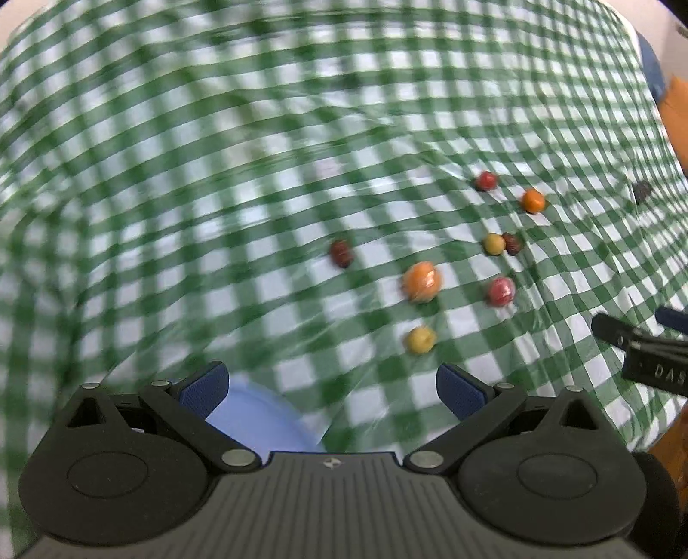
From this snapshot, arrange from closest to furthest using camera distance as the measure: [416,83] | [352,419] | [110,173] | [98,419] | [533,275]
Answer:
1. [98,419]
2. [352,419]
3. [533,275]
4. [110,173]
5. [416,83]

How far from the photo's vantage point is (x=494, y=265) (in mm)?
354

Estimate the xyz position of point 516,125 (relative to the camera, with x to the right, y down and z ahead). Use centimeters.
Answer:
(34.9, -31.1, 48.7)

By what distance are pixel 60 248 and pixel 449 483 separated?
0.509 m

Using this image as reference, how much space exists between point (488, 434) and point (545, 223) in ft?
1.475

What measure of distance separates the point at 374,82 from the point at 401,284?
34.1cm

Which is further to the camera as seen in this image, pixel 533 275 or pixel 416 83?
pixel 416 83

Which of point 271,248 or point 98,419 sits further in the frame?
point 271,248

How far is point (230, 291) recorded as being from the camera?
0.345 meters

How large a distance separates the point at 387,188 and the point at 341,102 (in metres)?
0.164

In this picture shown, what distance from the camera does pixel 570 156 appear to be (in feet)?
1.549

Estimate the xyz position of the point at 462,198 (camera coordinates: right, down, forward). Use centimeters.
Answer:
(18.1, -12.5, 41.7)

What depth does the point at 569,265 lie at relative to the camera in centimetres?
35.0

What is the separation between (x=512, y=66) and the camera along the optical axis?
17.54 inches

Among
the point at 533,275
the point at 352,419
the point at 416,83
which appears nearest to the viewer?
the point at 352,419

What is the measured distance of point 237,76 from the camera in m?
0.378

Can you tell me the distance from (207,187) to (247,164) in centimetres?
6.8

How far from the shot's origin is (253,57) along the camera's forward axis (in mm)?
375

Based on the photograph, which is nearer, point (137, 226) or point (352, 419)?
point (352, 419)

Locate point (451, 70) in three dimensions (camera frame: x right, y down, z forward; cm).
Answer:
(20.8, -38.5, 44.8)

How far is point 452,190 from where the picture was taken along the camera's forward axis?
42.6 centimetres

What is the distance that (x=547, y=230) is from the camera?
0.384 meters

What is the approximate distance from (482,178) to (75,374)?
606 millimetres
